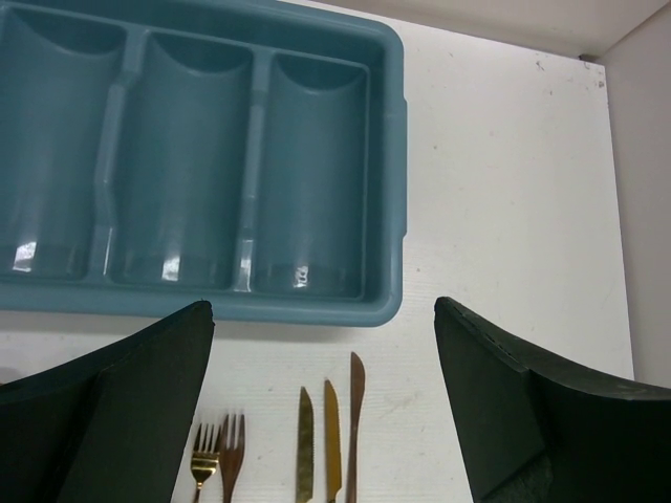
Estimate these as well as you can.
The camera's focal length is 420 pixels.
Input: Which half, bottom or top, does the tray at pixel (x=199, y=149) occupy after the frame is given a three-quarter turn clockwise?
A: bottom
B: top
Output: A: bottom
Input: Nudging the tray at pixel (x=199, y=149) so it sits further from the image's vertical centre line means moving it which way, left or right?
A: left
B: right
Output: A: left
